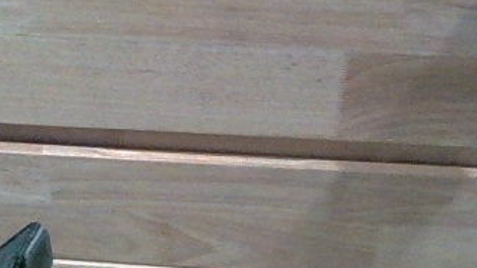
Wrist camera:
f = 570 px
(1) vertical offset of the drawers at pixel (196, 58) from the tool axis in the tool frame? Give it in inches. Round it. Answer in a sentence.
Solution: You'd move 4 inches down.
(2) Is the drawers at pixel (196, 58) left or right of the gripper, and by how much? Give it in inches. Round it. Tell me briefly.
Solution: 1 inch left, roughly.
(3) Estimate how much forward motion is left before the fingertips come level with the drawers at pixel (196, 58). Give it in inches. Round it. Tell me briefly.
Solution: 13 inches ahead.
